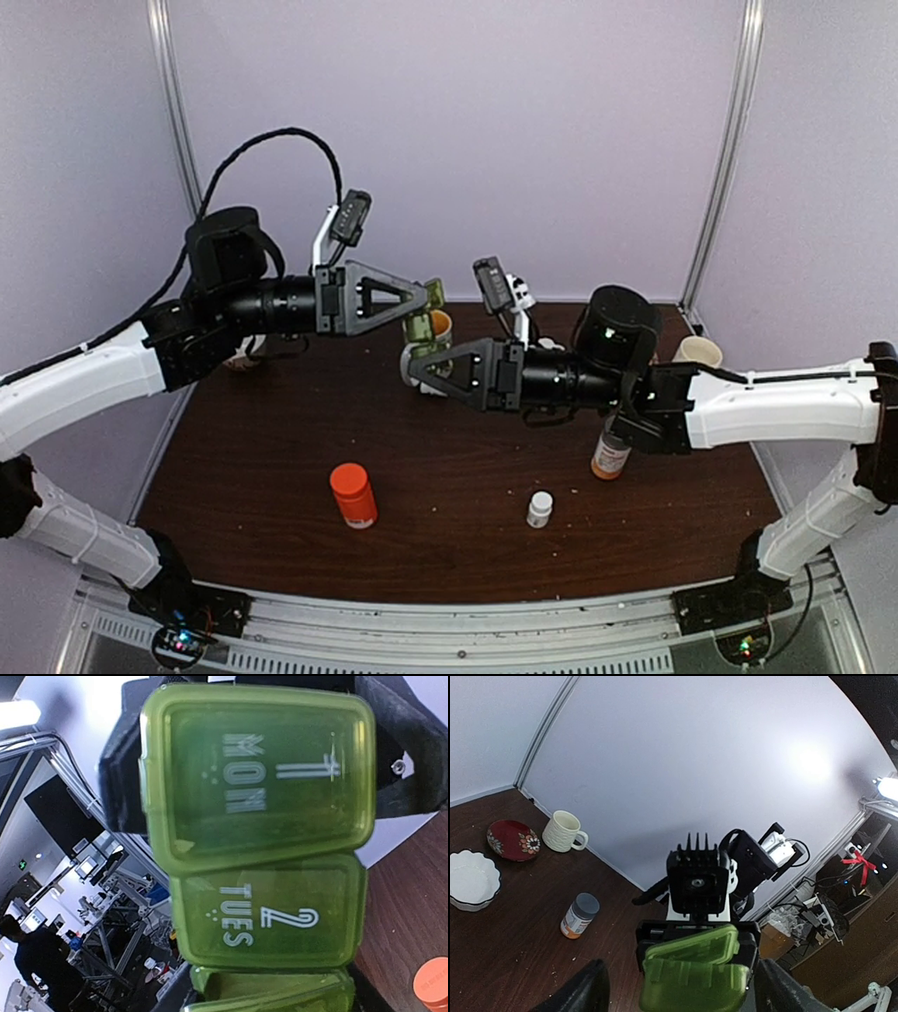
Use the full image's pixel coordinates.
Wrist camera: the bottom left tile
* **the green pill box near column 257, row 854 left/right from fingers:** left: 0.3 centimetres
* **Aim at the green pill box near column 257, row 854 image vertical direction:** up
